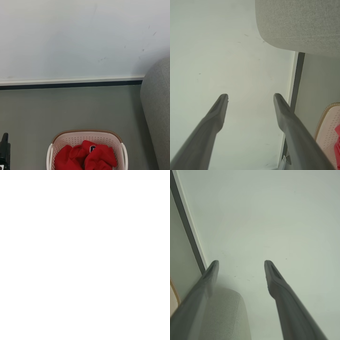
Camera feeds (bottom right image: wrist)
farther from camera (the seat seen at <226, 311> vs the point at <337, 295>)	The point at <337, 295>
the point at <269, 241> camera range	669 millimetres
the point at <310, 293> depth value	838 millimetres
